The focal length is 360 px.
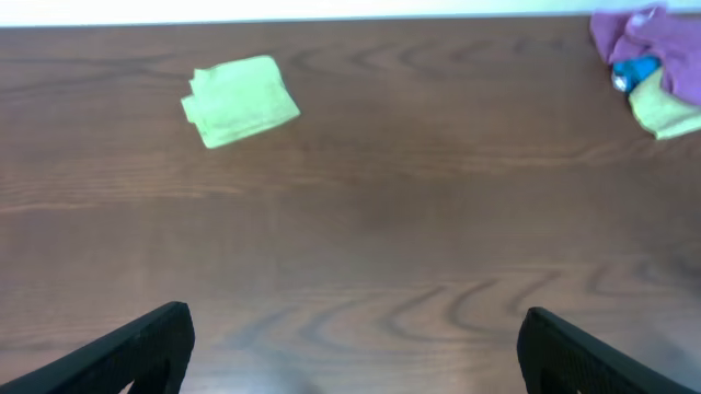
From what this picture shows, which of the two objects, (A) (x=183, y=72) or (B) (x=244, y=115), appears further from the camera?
(A) (x=183, y=72)

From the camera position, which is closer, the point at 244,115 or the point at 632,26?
the point at 244,115

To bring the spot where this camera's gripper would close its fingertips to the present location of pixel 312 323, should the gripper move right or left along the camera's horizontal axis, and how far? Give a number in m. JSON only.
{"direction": "left", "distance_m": 0.057}

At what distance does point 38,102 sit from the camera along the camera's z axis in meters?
0.583

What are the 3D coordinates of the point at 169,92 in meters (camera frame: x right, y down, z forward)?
(-0.318, -0.182, 0.610)

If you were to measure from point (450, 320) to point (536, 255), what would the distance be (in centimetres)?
17.9

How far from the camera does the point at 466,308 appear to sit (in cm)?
52.8

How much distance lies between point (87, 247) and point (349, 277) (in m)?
0.384

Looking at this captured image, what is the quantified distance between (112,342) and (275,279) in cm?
46.3

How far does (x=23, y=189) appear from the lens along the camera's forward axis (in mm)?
531

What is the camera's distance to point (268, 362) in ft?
1.576

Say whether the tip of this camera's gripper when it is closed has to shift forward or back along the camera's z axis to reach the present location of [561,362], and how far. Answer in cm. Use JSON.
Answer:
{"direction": "back", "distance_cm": 1.9}

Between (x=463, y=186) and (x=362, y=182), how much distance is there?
0.563 feet

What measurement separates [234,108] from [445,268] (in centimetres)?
41.6

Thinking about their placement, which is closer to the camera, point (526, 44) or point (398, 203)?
point (398, 203)

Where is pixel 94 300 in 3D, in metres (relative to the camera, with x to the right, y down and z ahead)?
(-0.359, 0.142, 0.488)

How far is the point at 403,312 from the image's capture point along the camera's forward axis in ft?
1.700

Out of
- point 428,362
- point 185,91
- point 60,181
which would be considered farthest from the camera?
point 185,91

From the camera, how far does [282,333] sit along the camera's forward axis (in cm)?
49.4

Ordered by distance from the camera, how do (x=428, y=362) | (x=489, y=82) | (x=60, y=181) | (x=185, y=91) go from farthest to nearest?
(x=489, y=82) > (x=185, y=91) > (x=60, y=181) > (x=428, y=362)

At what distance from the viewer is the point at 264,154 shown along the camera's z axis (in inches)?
23.03

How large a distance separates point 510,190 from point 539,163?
82 mm

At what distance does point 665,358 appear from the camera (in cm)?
52.7

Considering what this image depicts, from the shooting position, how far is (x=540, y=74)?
27.42 inches

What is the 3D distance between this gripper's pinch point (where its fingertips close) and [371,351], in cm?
44.1

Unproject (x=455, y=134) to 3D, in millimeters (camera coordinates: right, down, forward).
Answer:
(180, -113, 631)

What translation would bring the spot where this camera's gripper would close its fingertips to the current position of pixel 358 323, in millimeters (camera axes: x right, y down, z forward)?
(8, 146, 412)
